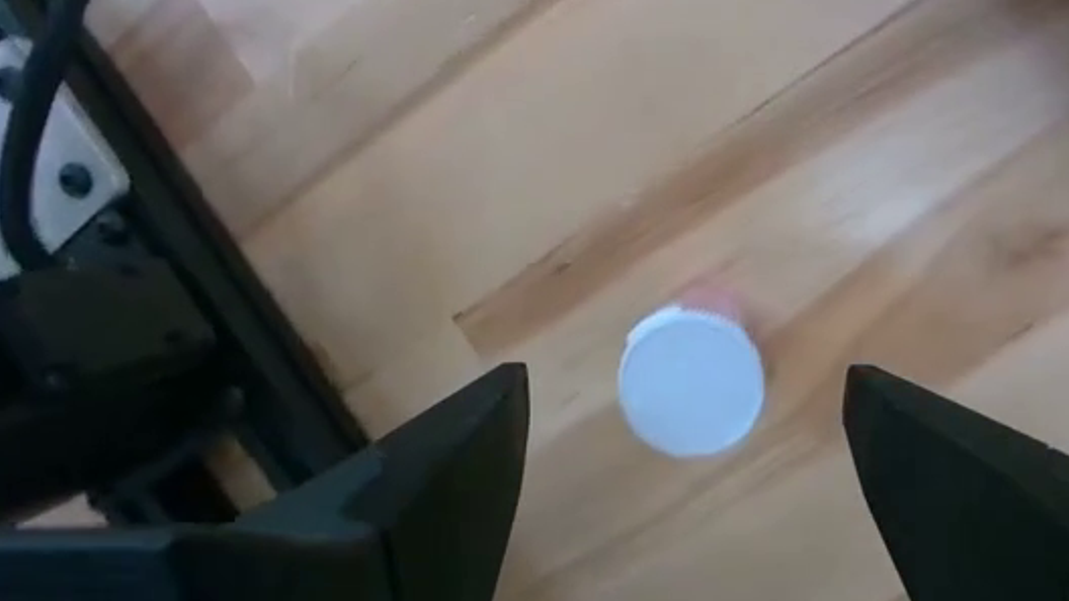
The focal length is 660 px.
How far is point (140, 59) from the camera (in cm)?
19.0
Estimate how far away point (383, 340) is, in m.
0.193
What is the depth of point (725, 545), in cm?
18.7
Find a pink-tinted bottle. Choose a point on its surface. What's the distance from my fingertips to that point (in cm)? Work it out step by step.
Where the fingertips would meet: pixel (690, 391), depth ≈ 11.0 cm
Pink-tinted bottle: pixel (689, 383), depth ≈ 11.9 cm
Forward = object depth - fingertip depth = 11.9 - 11.0 = 0.9 cm
Right of the fingertips ≈ 0.1 cm
Down from the fingertips ≈ 0.0 cm
Total distance = √(forward² + right² + down²) = √(0.9² + 0.1² + 0.0²) = 0.9 cm
